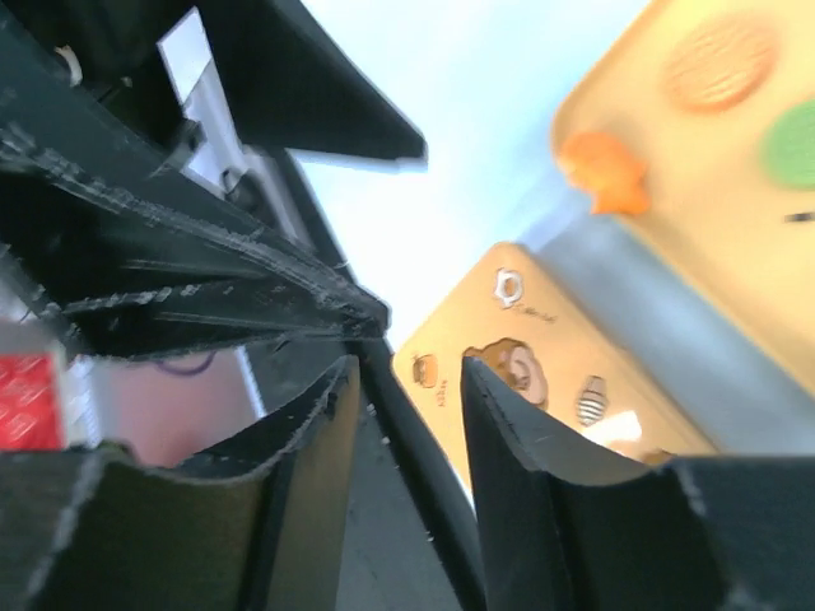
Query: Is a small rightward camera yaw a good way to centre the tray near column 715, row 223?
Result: yes
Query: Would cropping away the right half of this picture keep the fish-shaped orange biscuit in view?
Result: no
